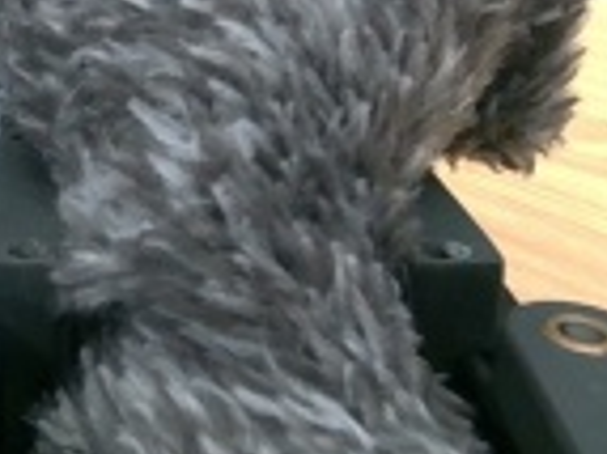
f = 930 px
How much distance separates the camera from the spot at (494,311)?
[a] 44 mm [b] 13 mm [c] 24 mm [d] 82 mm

d

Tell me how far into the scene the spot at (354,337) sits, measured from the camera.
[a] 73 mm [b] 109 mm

a

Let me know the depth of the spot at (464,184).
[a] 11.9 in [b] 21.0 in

a

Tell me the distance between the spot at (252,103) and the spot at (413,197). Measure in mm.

17 mm

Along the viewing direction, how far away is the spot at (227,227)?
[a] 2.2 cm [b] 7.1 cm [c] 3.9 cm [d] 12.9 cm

b

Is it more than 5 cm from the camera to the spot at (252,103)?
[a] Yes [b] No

a

